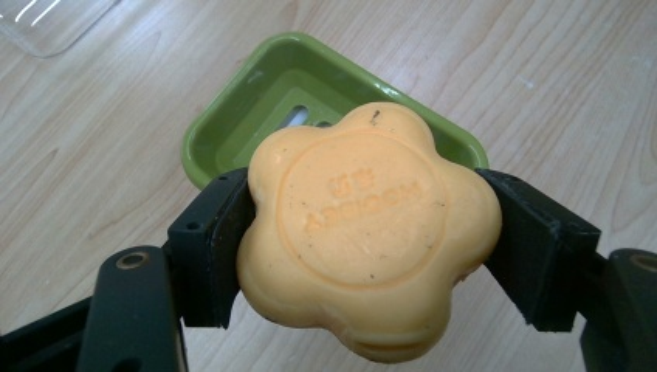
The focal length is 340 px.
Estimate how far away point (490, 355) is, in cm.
15.9
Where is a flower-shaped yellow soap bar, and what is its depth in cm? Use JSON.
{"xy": [375, 228], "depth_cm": 5.8}
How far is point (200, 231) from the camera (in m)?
0.062
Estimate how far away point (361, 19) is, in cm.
20.2
